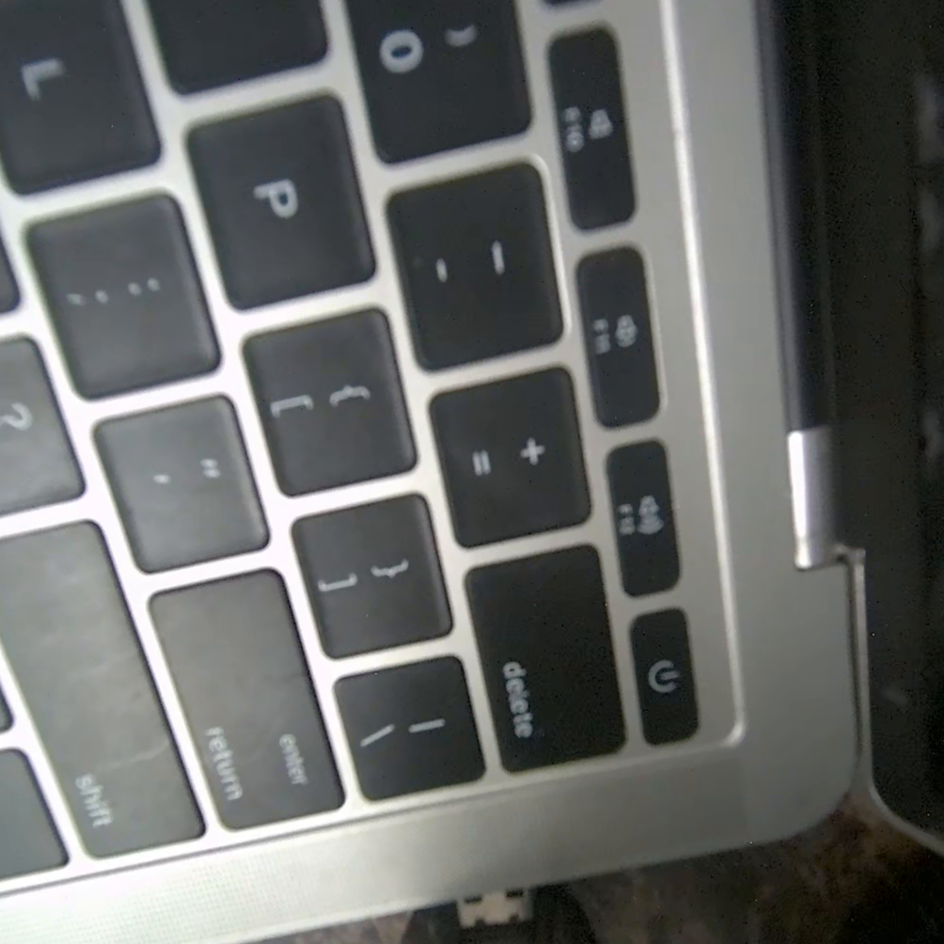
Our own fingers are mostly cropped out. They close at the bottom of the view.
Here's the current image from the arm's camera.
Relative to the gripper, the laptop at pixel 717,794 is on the right.
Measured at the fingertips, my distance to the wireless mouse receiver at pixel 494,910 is 0.006 m.
